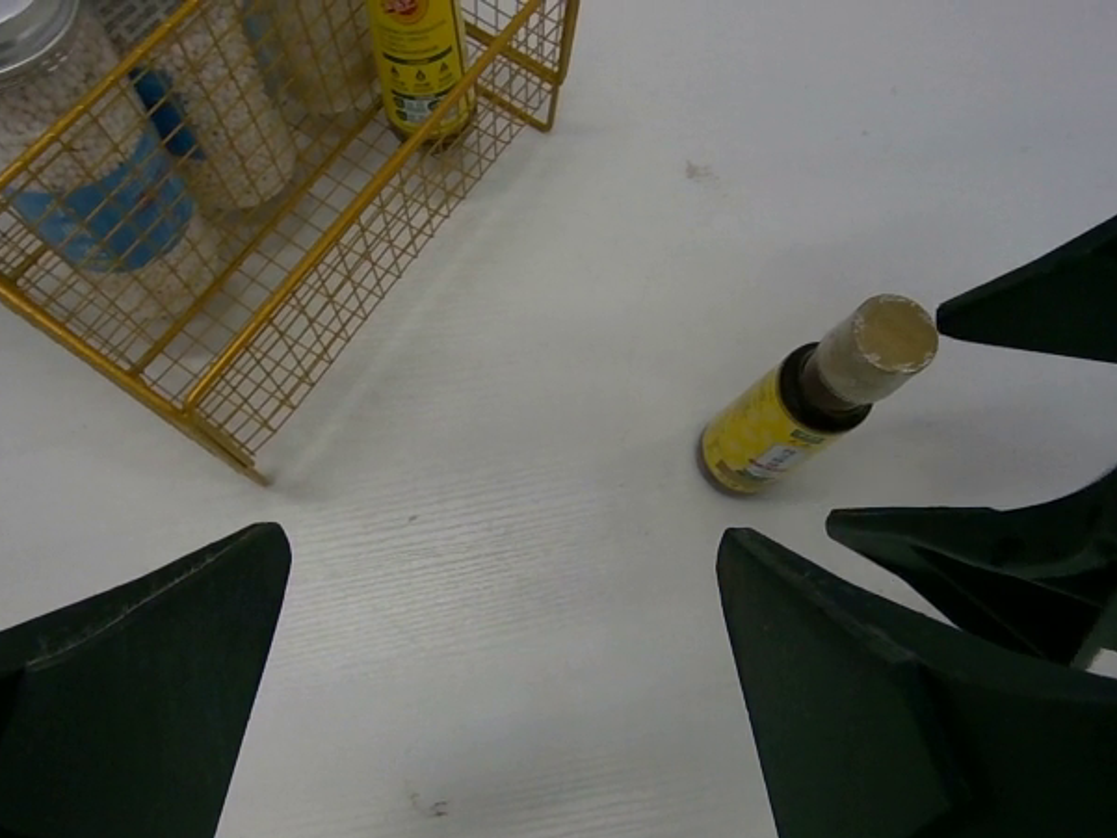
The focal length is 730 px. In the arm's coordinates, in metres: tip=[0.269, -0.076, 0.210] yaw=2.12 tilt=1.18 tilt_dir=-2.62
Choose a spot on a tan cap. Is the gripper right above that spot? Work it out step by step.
Tan cap: at (885, 342)
Spot straight below the gripper: (480, 618)
Error right in the image ~ 0.118 m
Error up in the image ~ 0.072 m
Image right, in the arm's axes = (cos(yaw), sin(yaw)) = (cos(2.12), sin(2.12)) = (-0.522, 0.853)
Image up, in the arm's axes = (-sin(yaw), cos(yaw)) = (-0.853, -0.522)
Move = error right * image right + error up * image up = 0.118 * (-0.522, 0.853) + 0.072 * (-0.853, -0.522) = (-0.123, 0.063) m
Target = tip + move = (0.269, -0.076) + (-0.123, 0.063) = (0.146, -0.013) m
Length of the move = sqrt((-0.123)**2 + 0.063**2) = 0.138 m
Lined up (within 0.02 m)? 0.138 >= 0.02, so no
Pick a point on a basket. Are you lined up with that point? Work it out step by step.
Basket: at (233, 353)
Spot straight below the gripper: (480, 618)
Error right in the image ~ -0.089 m
Error up in the image ~ 0.077 m
Image right, in the arm's axes = (cos(yaw), sin(yaw)) = (cos(2.12), sin(2.12)) = (-0.522, 0.853)
Image up, in the arm's axes = (-sin(yaw), cos(yaw)) = (-0.853, -0.522)
Move = error right * image right + error up * image up = -0.089 * (-0.522, 0.853) + 0.077 * (-0.853, -0.522) = (-0.019, -0.116) m
Target = tip + move = (0.269, -0.076) + (-0.019, -0.116) = (0.250, -0.192) m
Length of the move = sqrt((-0.019)**2 + (-0.116)**2) = 0.118 m
Lined up (within 0.02 m)? 0.118 >= 0.02, so no
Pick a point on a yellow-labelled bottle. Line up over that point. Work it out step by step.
Yellow-labelled bottle: at (816, 398)
Spot straight below the gripper: (480, 618)
Error right in the image ~ 0.113 m
Error up in the image ~ 0.067 m
Image right, in the arm's axes = (cos(yaw), sin(yaw)) = (cos(2.12), sin(2.12)) = (-0.522, 0.853)
Image up, in the arm's axes = (-sin(yaw), cos(yaw)) = (-0.853, -0.522)
Move = error right * image right + error up * image up = 0.113 * (-0.522, 0.853) + 0.067 * (-0.853, -0.522) = (-0.116, 0.061) m
Target = tip + move = (0.269, -0.076) + (-0.116, 0.061) = (0.153, -0.015) m
Length of the move = sqrt((-0.116)**2 + 0.061**2) = 0.131 m
Lined up already (within 0.02 m)? 0.131 >= 0.02, so no
